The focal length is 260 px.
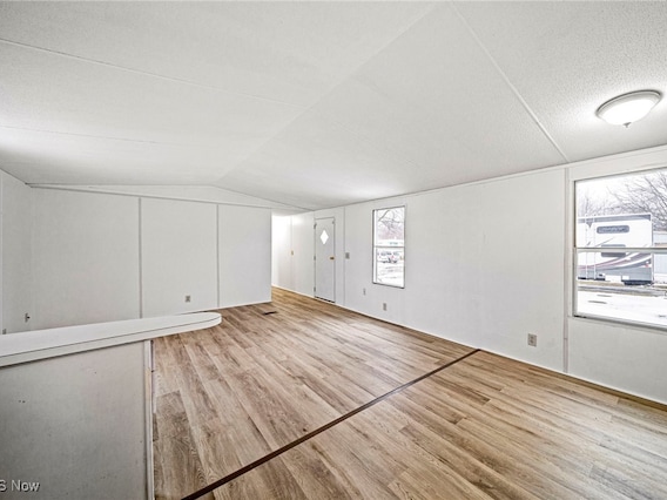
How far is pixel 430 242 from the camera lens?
3.93 meters

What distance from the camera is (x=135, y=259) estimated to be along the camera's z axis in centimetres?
481

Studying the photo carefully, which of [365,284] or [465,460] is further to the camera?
[365,284]

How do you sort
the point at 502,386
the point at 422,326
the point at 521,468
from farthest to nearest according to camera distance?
the point at 422,326
the point at 502,386
the point at 521,468

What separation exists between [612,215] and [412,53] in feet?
8.46

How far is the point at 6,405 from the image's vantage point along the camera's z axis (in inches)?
40.2

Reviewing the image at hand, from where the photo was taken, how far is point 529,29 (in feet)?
3.75

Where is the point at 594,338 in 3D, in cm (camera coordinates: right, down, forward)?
(260, 88, 239)

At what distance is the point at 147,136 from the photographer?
8.10 feet

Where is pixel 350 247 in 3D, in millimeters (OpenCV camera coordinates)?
(398, -63, 5505)

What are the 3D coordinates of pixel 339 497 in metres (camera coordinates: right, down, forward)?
(0.04, 1.33, 1.40)

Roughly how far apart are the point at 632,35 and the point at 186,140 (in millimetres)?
3205

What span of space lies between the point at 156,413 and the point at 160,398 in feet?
0.83

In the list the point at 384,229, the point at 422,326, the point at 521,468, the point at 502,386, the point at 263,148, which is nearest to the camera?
the point at 521,468

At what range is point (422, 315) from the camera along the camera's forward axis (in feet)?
13.2

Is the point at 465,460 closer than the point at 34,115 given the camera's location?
Yes

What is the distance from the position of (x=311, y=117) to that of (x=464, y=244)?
2.60 m

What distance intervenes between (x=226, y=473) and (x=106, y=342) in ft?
3.58

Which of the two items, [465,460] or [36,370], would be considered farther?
[465,460]

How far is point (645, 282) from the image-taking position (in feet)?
7.10

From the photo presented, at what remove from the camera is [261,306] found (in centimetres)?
576

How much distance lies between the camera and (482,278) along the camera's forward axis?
3.29m

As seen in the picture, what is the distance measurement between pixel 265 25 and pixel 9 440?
6.35 feet
